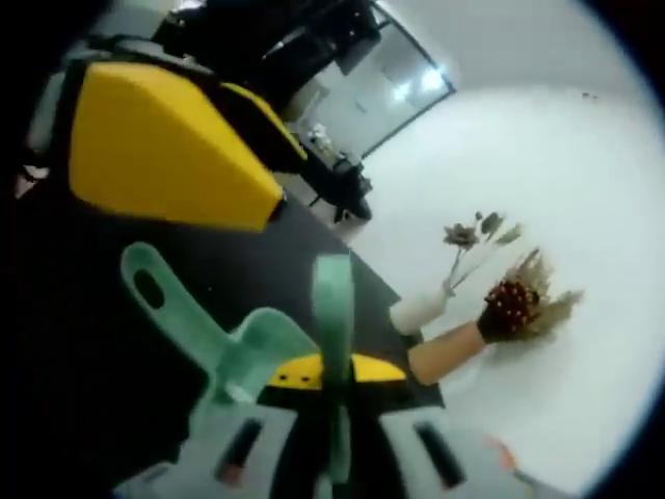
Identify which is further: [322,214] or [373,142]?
[373,142]

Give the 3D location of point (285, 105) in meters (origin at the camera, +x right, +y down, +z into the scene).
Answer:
(-0.231, -0.603, 0.742)

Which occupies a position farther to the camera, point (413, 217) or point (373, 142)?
point (373, 142)

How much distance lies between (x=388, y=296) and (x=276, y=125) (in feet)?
1.582

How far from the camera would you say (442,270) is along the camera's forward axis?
2.075 feet

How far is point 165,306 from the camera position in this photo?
0.084 m

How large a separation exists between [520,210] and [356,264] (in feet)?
1.821

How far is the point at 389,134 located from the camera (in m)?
2.026

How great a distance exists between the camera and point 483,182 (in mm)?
711

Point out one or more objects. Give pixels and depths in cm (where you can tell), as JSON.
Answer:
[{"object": "slim green broom handle", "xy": [334, 312]}, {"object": "green dustpan handle", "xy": [171, 307], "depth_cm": 8.7}]

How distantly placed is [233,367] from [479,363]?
1.596 ft

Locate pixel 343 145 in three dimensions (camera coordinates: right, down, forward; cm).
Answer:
(2.8, -109.0, 207.7)

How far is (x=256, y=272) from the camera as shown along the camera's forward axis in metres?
0.208

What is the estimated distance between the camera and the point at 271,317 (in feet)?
0.490

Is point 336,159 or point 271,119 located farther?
point 336,159

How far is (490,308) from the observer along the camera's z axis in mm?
305

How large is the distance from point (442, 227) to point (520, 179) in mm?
375

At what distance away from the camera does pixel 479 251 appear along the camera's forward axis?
1.182 feet
